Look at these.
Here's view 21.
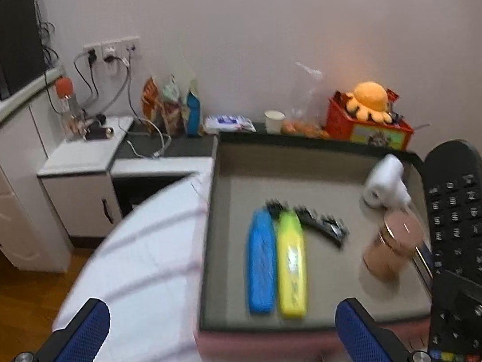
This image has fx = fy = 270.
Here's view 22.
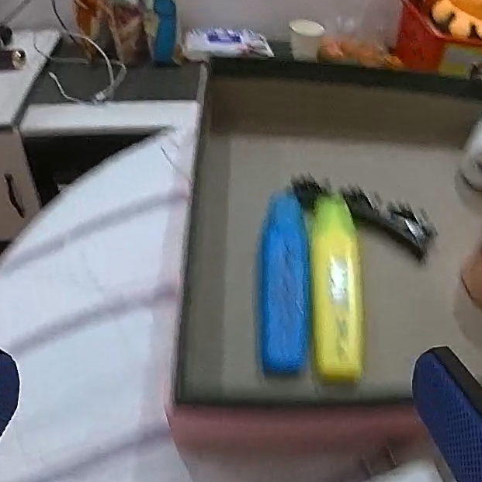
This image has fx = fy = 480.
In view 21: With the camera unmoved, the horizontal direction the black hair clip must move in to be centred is left.
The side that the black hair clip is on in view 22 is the right.
